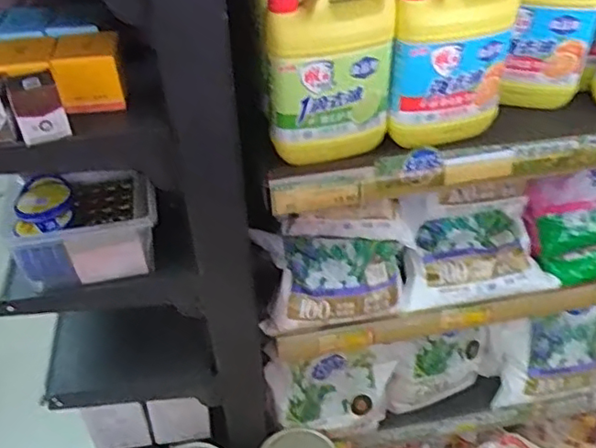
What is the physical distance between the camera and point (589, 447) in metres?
1.305

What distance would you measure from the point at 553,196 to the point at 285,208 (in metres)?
0.485

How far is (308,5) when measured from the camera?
0.637 m

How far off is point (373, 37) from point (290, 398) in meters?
0.611

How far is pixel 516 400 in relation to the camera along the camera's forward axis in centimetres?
116.9

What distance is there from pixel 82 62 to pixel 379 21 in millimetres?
322

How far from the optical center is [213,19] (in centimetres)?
58.3

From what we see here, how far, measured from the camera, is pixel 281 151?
28.29 inches

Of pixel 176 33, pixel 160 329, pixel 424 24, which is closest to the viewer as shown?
pixel 176 33

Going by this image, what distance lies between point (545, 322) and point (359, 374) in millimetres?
359

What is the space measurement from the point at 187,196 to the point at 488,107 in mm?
390

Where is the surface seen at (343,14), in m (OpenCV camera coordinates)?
(0.049, -0.228, 0.648)

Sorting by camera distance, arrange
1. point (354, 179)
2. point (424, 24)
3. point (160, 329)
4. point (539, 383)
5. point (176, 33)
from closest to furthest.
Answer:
point (176, 33), point (424, 24), point (354, 179), point (160, 329), point (539, 383)

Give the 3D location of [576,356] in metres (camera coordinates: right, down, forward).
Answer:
(0.520, 0.248, 1.116)

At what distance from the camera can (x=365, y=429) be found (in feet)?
3.679

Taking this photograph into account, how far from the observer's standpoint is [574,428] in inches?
54.22

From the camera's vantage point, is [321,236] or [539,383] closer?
[321,236]

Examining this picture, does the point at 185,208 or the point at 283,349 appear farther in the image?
the point at 283,349

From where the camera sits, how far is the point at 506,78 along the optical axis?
2.633ft

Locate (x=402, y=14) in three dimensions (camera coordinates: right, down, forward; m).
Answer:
(0.116, -0.234, 0.666)

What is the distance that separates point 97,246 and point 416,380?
64.0 cm

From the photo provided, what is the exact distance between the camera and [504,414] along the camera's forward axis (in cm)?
118.5

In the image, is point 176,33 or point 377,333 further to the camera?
point 377,333
